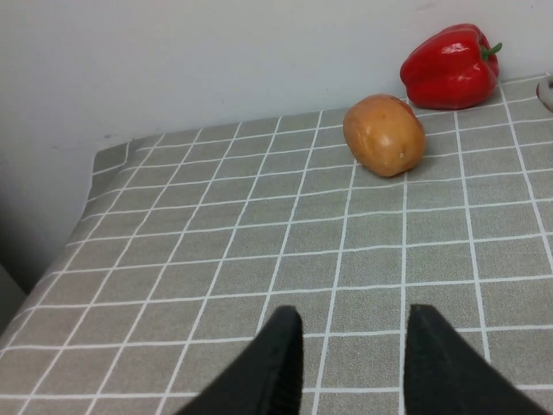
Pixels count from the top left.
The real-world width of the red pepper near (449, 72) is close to 9 cm.
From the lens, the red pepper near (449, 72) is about 48 cm away.
